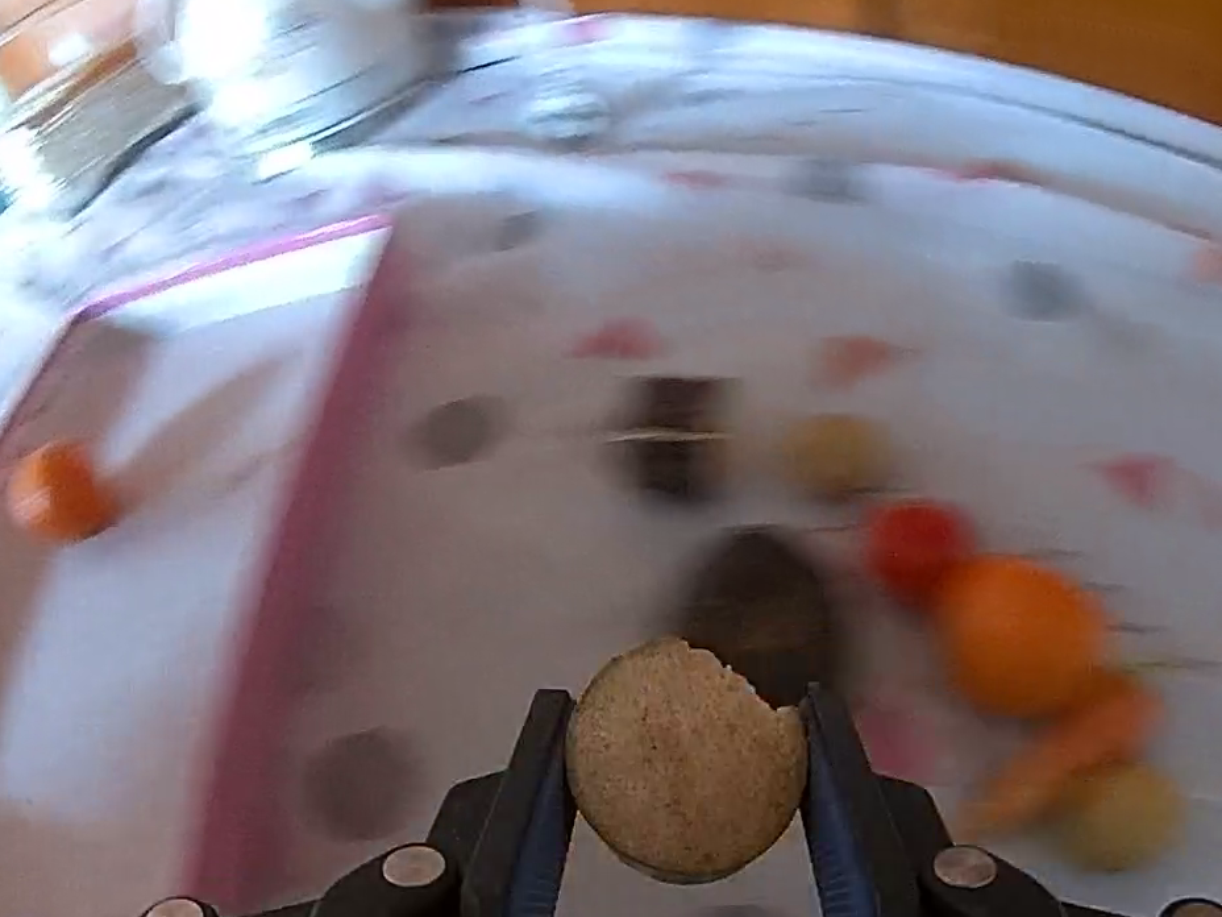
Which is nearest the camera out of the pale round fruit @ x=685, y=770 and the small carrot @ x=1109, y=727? The pale round fruit.
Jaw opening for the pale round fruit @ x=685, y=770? 3.3 cm.
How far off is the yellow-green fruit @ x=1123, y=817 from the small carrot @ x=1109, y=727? 2.3 cm.
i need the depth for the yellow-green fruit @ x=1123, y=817 15.1 cm.
